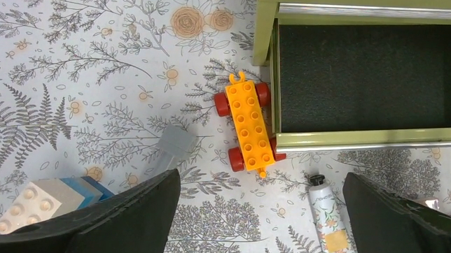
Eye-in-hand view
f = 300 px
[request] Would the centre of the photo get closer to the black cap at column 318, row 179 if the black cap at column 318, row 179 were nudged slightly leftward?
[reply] yes
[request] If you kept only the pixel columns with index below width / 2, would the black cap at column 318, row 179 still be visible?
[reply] no
